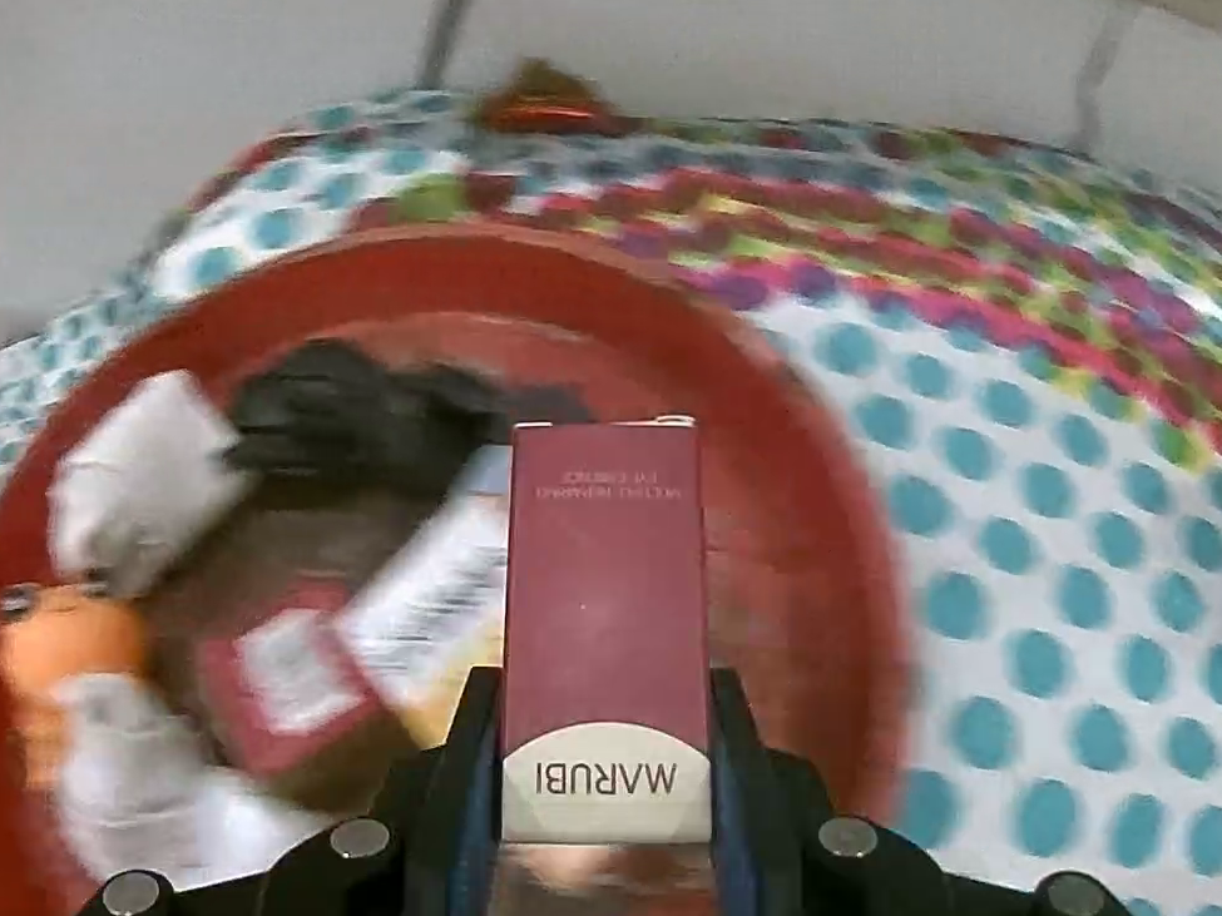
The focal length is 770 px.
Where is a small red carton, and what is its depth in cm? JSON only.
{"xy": [604, 598], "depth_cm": 10.4}
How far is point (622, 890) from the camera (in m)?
0.195
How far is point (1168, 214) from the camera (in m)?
0.352
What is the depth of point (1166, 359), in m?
0.292
